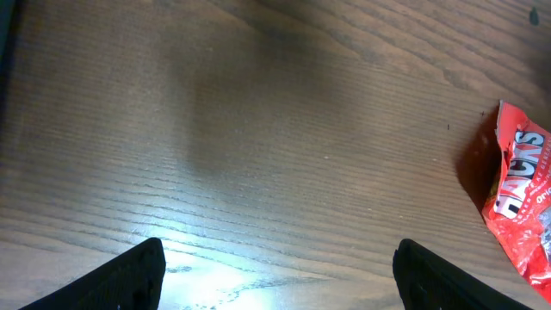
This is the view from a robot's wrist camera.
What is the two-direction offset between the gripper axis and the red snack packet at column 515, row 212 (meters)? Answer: Right 0.201 m, then down 0.073 m
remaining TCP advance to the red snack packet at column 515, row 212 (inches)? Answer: 4.6 in
